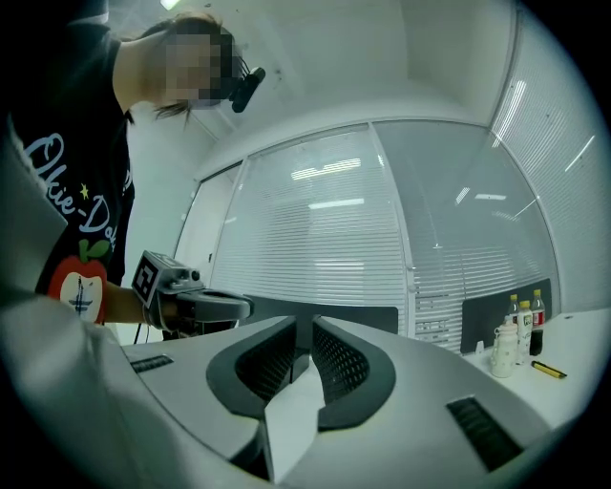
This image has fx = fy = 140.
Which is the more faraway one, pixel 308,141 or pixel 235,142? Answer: pixel 235,142
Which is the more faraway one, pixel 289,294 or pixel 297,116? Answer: pixel 297,116
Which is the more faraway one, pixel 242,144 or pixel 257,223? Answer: pixel 242,144
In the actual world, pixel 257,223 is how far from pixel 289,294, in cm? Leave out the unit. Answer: 53.8
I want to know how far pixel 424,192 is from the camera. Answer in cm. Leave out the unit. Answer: 63.7
